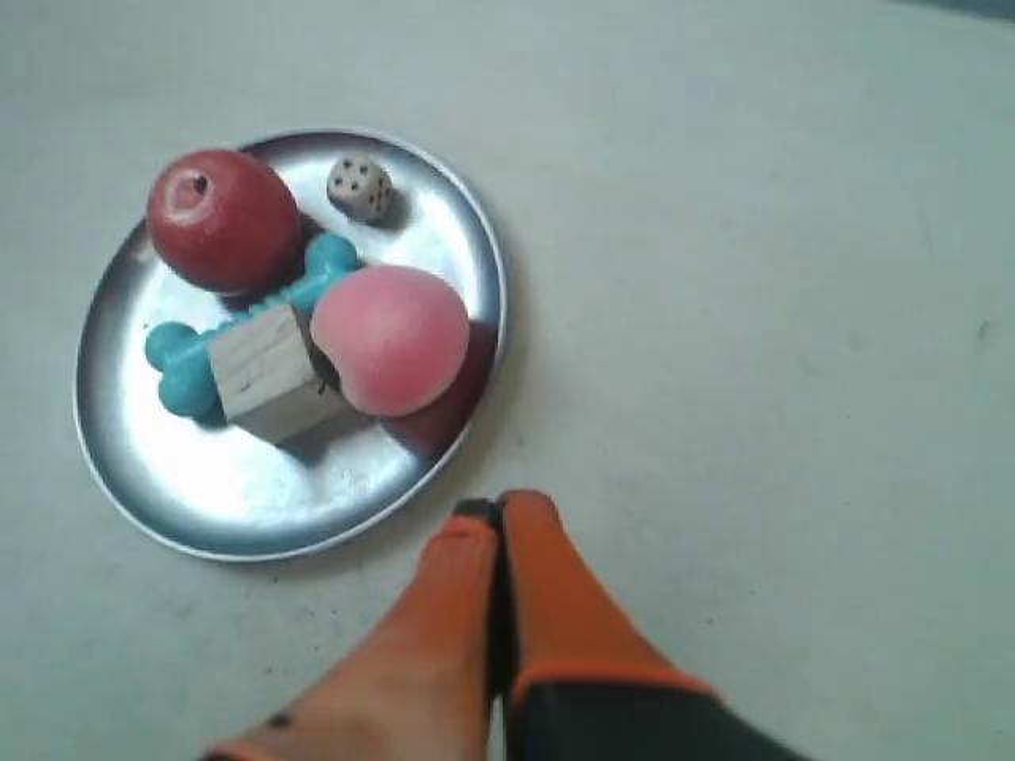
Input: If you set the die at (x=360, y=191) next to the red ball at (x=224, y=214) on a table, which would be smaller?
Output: die
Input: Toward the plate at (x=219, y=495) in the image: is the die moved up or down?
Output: down
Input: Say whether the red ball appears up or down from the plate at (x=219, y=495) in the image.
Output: up
